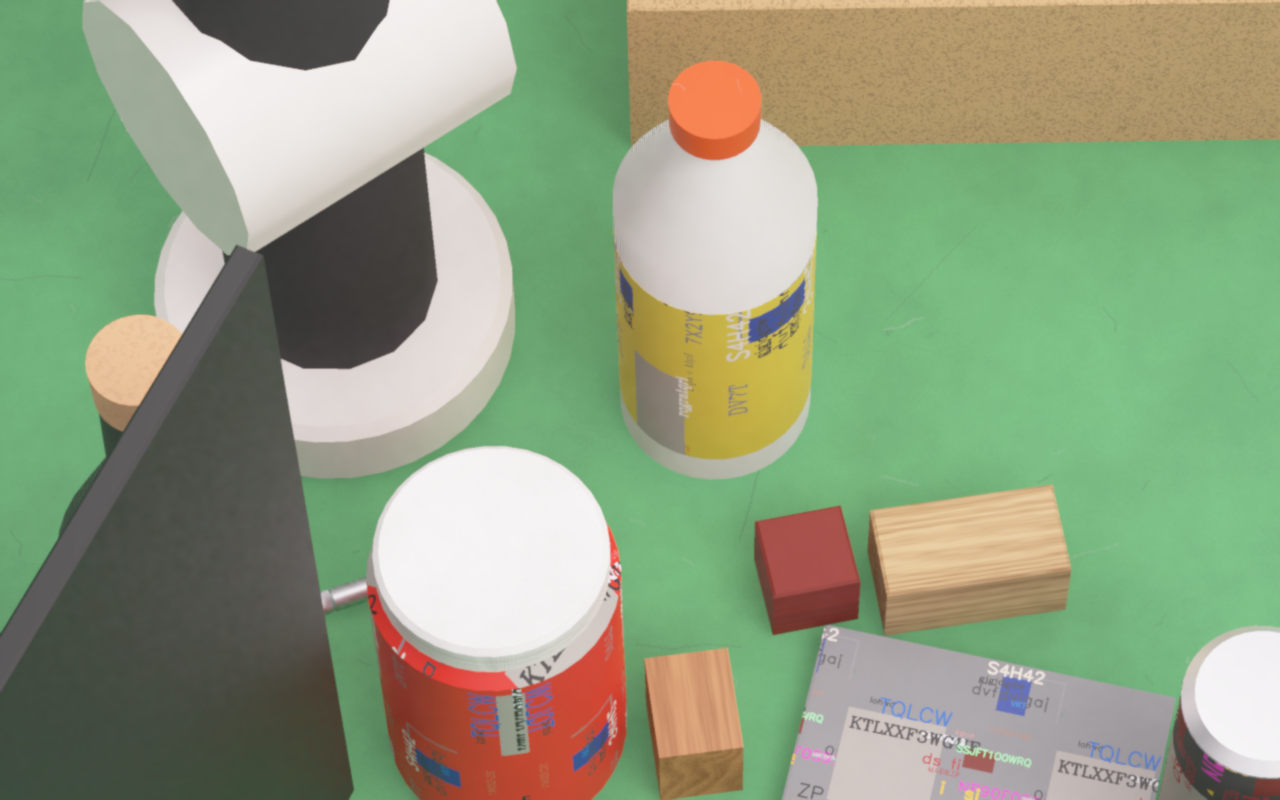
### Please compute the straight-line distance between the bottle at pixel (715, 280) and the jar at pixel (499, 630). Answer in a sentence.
It comes to 15 centimetres.

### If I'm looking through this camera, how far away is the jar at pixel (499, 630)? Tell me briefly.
About 143 centimetres from the camera.

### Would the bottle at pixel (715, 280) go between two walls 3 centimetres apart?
no

